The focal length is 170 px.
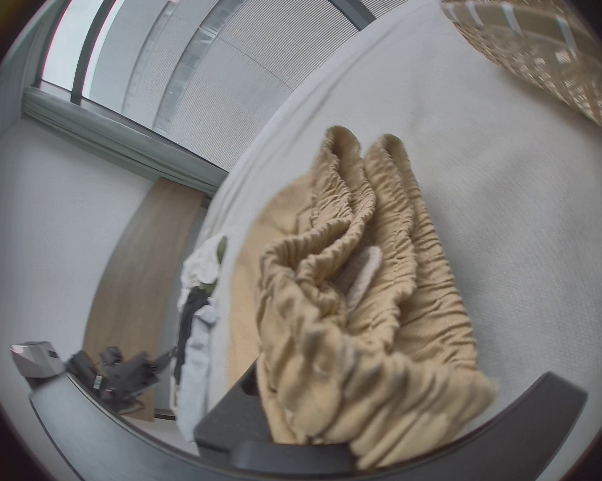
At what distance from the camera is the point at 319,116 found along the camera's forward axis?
29.7 centimetres

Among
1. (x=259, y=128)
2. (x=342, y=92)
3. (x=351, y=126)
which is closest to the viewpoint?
(x=351, y=126)

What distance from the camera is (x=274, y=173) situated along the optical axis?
1.180 feet

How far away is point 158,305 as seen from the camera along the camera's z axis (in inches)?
28.96

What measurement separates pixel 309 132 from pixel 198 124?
1149mm

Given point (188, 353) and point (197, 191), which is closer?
point (188, 353)

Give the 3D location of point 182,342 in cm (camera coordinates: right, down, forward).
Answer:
(-33.2, 28.4, 39.1)

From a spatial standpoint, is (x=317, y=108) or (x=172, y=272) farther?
(x=172, y=272)

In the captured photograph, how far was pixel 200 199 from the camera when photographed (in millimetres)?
1250

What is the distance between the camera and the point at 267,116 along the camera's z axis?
976 mm

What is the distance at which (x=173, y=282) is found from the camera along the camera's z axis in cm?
84.9

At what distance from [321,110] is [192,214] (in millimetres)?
1184

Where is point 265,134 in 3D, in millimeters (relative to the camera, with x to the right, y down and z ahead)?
(-160, -469, 696)

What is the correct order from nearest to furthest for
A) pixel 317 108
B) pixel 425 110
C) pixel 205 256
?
pixel 425 110 < pixel 317 108 < pixel 205 256

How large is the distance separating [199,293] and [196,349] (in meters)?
0.161

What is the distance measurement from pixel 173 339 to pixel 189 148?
1266mm

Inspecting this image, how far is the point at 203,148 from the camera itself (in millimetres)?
1106

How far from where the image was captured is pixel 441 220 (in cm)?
8.9

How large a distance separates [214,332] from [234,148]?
121.2cm

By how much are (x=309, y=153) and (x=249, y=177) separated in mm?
328

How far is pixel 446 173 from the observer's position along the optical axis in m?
0.092

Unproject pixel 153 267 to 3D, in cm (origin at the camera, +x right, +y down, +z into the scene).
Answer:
(-83.9, 15.1, 81.2)

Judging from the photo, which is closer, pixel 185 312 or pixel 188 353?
pixel 188 353
